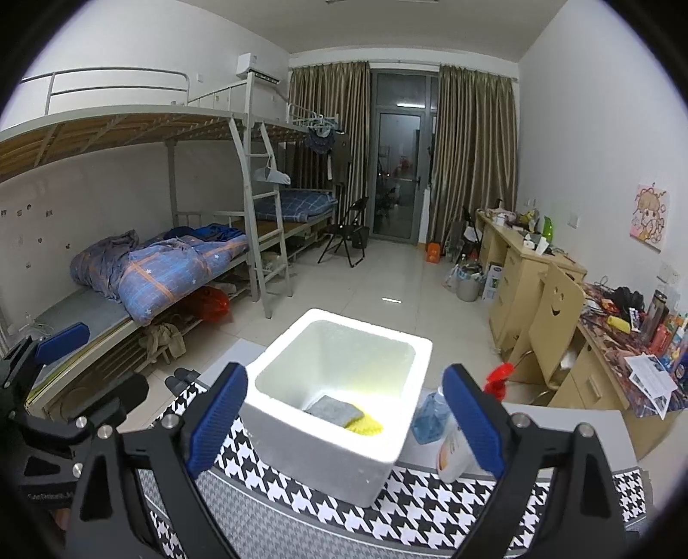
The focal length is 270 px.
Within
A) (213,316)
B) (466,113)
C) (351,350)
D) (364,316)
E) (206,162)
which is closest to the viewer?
(351,350)

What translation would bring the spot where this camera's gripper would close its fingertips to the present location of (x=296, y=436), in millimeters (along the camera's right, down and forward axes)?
(-45, 93, 80)

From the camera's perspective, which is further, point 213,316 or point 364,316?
point 364,316

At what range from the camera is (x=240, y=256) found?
6.025 feet

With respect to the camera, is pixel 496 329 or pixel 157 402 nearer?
pixel 157 402

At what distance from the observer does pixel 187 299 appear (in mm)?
1677

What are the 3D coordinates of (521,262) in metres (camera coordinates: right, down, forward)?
(1.128, -0.190, 1.401)

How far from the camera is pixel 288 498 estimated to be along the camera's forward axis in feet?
0.85

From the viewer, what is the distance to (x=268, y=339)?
1726mm

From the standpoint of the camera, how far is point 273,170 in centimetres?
177.2

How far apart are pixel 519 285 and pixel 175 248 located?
2072mm

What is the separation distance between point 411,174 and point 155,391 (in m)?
3.78

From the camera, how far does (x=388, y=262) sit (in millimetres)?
3122

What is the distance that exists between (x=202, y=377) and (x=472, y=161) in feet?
12.15

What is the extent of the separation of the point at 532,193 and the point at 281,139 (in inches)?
123.73

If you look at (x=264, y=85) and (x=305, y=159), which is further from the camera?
(x=305, y=159)

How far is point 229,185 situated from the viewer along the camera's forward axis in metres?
2.74

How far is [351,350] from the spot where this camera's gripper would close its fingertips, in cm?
22.5

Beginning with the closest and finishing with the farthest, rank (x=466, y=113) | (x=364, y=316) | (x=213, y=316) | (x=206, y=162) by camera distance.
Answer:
1. (x=213, y=316)
2. (x=364, y=316)
3. (x=206, y=162)
4. (x=466, y=113)

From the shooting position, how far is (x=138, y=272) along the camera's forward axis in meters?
0.98

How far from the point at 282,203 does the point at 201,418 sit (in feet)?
11.13

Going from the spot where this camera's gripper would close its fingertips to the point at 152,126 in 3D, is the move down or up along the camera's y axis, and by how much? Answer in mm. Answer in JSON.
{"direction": "up", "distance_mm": 1105}

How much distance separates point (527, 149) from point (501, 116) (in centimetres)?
62.9

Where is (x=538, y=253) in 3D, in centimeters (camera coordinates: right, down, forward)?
(129.3, -26.3, 140.0)

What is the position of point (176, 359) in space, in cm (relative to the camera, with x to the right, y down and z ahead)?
(-109.8, 43.6, 142.7)

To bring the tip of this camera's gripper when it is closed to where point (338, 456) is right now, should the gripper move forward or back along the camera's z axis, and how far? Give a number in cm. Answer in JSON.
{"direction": "forward", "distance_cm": 6.7}

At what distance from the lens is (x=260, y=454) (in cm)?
28.7
